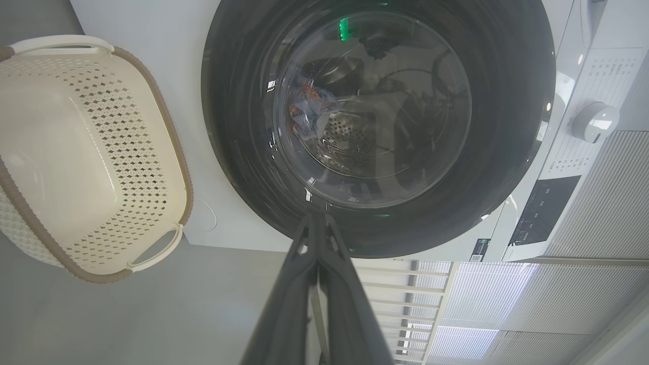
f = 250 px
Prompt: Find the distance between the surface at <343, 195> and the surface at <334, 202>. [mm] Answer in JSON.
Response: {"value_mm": 20}

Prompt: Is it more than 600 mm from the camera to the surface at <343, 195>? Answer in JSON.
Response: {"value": false}

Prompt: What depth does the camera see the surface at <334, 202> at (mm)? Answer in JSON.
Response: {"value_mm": 423}

